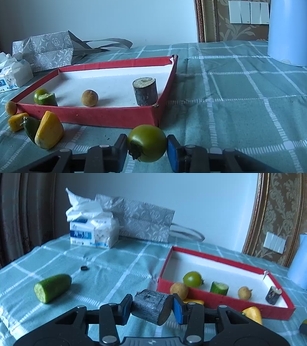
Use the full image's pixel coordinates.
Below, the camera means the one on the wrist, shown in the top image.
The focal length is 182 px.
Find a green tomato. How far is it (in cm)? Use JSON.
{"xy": [147, 143], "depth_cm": 12.4}
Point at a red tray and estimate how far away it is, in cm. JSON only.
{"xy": [94, 118], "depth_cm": 23.4}
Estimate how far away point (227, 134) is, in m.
0.193
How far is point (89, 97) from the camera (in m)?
0.285
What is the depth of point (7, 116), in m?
0.304
